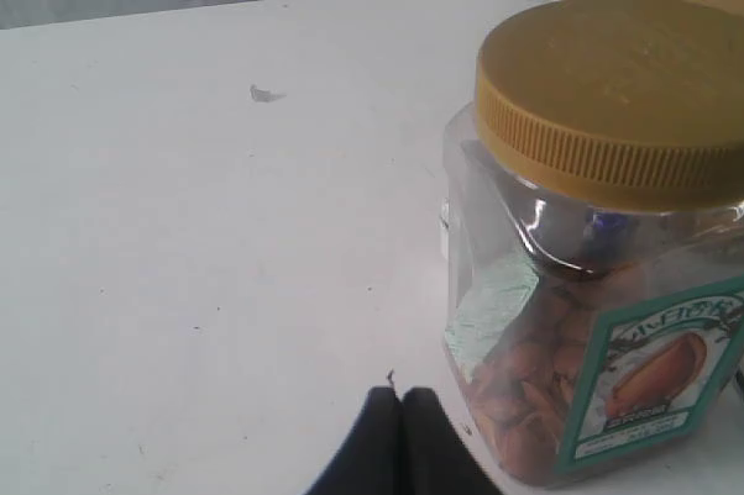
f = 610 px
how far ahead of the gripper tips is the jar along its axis Still 3.7 centimeters.
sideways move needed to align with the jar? It comes to 4.9 centimeters right.
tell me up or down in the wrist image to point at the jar Up, in the camera frame.
